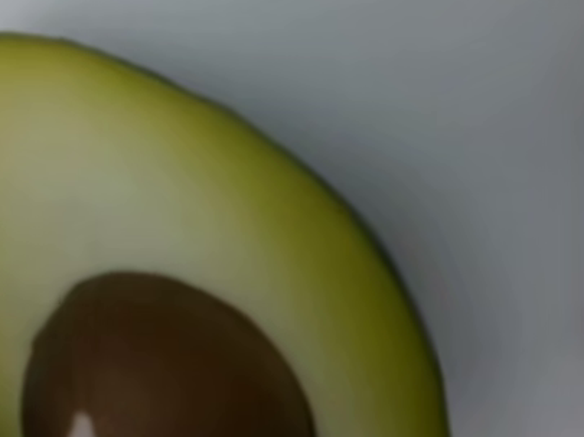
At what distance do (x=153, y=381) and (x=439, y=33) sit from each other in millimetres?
69

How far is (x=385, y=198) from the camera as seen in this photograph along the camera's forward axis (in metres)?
0.140

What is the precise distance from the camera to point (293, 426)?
10.6 centimetres

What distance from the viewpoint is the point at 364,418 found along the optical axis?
0.109m

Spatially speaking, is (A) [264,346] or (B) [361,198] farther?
(B) [361,198]

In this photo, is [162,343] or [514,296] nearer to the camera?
[162,343]

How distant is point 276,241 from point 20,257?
32 millimetres

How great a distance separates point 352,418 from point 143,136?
0.043 m

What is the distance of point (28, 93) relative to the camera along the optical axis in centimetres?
10.5

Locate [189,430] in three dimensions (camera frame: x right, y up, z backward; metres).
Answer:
(-0.012, -0.024, -0.100)

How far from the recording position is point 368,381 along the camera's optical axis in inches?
4.25

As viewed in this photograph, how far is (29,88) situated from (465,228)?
7.3cm

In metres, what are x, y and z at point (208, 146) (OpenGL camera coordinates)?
(-0.010, 0.009, -0.105)

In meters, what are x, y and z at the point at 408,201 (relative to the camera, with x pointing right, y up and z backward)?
(0.019, 0.003, -0.140)

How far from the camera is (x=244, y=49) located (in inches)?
5.15

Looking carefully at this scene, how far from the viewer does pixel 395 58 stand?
0.437ft

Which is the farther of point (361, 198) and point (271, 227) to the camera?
point (361, 198)

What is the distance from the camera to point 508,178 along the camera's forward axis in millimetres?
140

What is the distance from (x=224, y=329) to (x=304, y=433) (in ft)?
0.054

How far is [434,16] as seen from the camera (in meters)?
0.132
